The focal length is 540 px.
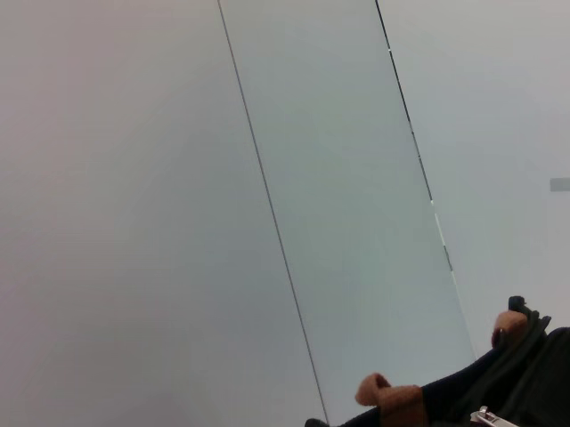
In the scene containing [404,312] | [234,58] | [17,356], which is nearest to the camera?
[17,356]

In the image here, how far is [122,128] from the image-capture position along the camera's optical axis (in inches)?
19.67

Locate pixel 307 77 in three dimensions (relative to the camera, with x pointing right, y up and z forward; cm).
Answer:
(3.9, 19.1, 74.9)

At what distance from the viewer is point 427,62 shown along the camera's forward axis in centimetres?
90.9

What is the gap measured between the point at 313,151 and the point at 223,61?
17.0 centimetres

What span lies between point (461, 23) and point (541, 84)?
15.7 cm

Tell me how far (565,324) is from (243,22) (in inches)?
25.18

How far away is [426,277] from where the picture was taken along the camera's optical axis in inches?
34.03

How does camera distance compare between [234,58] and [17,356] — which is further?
[234,58]

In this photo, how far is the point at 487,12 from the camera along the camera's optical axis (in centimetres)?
83.6

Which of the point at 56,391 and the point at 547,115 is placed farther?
the point at 547,115

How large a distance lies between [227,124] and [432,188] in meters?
0.463

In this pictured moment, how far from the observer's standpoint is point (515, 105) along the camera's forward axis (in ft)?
2.739

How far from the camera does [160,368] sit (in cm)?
46.8

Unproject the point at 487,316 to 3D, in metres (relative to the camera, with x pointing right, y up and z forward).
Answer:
(0.342, -0.165, 0.897)

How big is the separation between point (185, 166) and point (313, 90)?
0.281m

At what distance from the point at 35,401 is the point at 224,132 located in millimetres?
331

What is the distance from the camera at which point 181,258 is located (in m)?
0.513

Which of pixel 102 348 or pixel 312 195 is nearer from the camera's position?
pixel 102 348

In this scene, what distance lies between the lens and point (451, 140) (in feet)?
2.973

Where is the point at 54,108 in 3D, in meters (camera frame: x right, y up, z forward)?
(-0.185, 0.089, 0.452)

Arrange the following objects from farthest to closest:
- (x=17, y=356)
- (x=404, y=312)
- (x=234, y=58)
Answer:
(x=404, y=312) > (x=234, y=58) > (x=17, y=356)

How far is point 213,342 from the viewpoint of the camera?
518 millimetres
